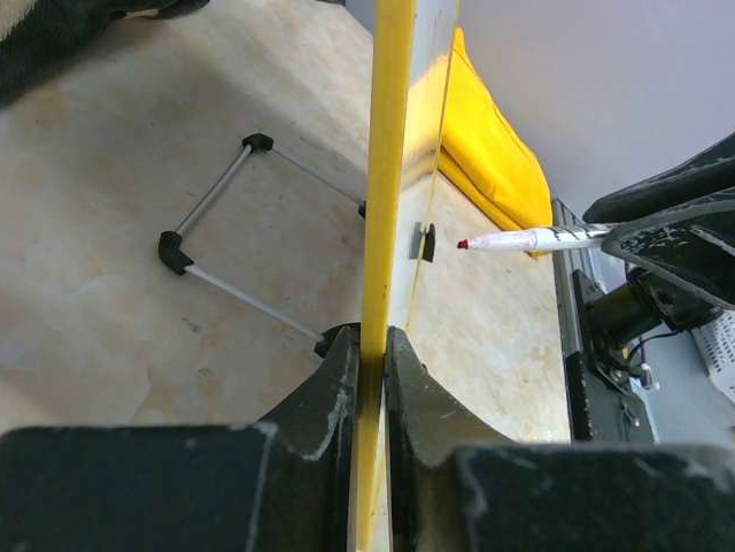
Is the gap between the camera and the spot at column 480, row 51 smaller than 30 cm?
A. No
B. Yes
A.
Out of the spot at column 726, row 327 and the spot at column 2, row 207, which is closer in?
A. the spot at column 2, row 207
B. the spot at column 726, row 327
A.
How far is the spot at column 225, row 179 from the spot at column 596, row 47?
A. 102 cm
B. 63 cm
B.
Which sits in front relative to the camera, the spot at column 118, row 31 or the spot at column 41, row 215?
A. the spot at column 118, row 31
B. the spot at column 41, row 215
B.
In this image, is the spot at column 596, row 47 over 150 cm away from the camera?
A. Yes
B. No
B.
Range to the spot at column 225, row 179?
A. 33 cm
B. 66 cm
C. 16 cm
A.
